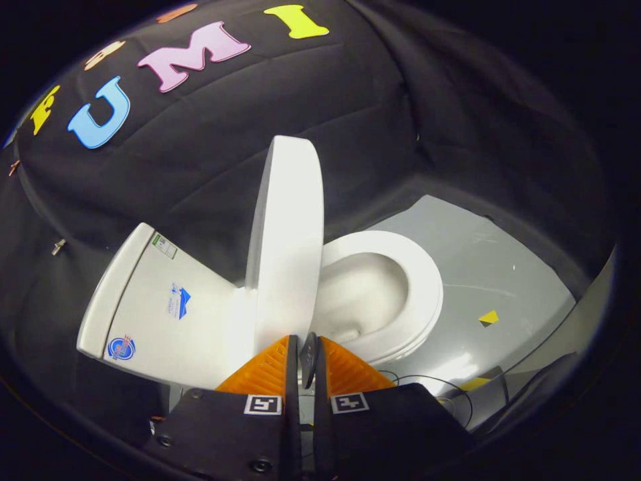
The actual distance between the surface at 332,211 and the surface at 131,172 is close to 967 mm.
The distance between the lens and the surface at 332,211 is 1074 mm.
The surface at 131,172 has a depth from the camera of 553 mm.
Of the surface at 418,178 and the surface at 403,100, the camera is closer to the surface at 403,100.
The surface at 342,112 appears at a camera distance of 718 mm.
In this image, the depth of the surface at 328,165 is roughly 884 mm.
